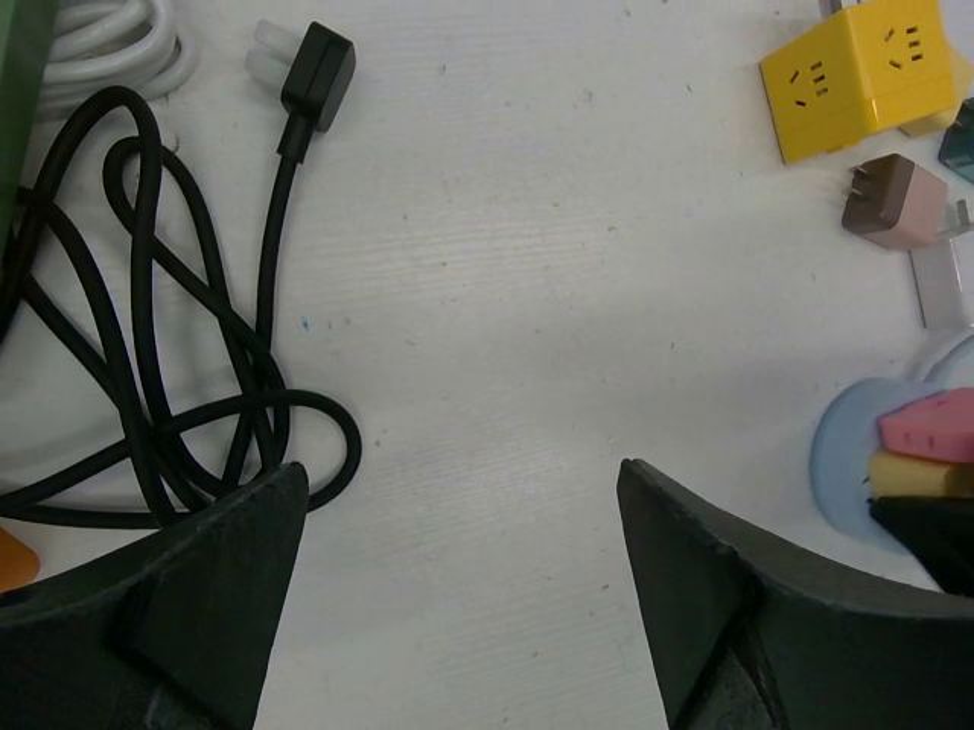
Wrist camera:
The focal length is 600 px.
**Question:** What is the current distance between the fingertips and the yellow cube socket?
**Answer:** roughly 272 mm

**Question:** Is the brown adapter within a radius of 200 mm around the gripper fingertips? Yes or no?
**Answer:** no

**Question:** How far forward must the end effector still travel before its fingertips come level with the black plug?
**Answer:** roughly 161 mm

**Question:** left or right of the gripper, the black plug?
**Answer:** left

